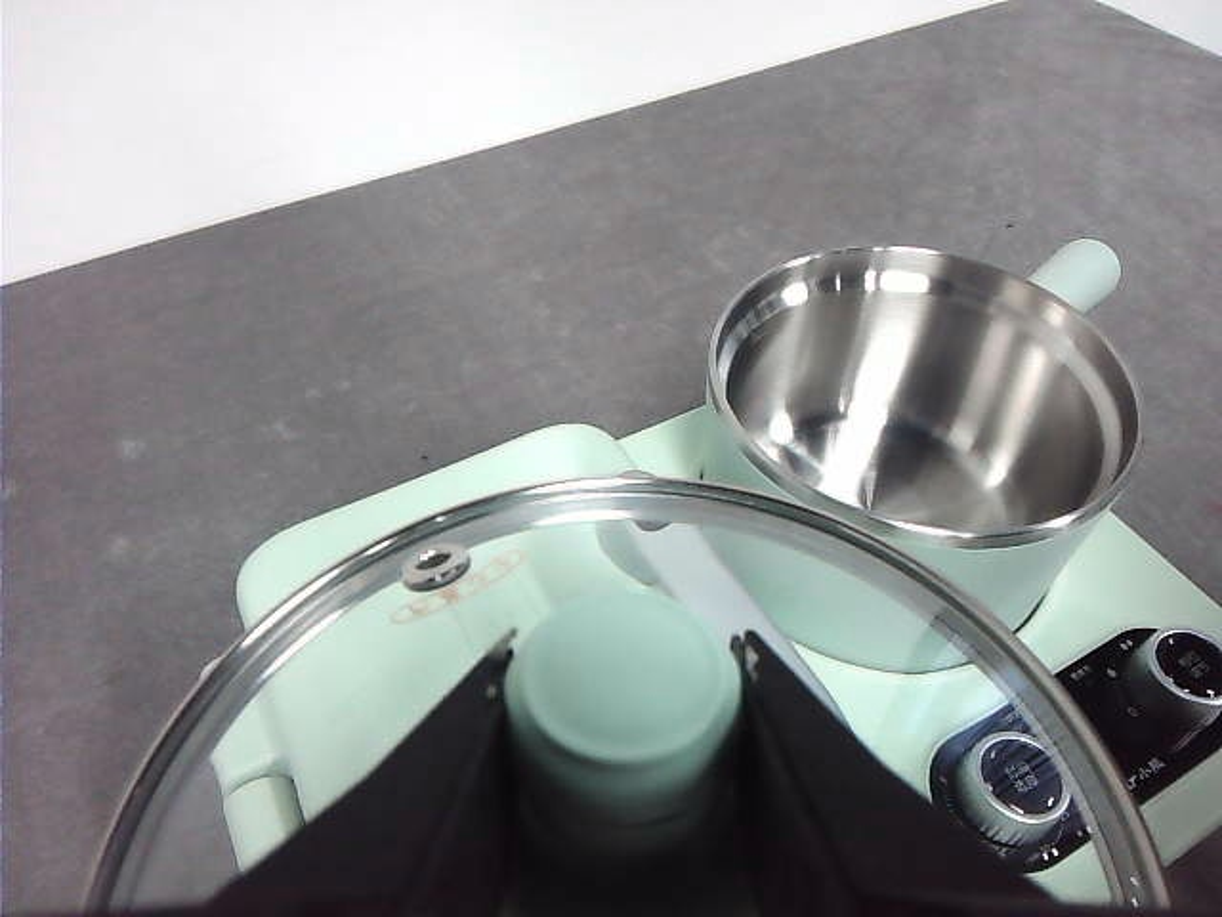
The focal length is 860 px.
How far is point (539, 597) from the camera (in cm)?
18.0
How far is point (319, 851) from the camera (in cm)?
7.4
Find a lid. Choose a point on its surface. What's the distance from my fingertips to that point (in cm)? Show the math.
Where the fingertips would meet: pixel (632, 667), depth ≈ 12.3 cm
Lid: pixel (558, 667), depth ≈ 10.6 cm
Forward = object depth − fingertip depth = 10.6 − 12.3 = -1.7 cm
Right of the fingertips ≈ -0.9 cm
Down from the fingertips ≈ -0.4 cm
Total distance = √(forward² + right² + down²) = √((-1.7)² + (-0.9)² + (-0.4)²) = 2.0 cm
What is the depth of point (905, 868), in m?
0.070
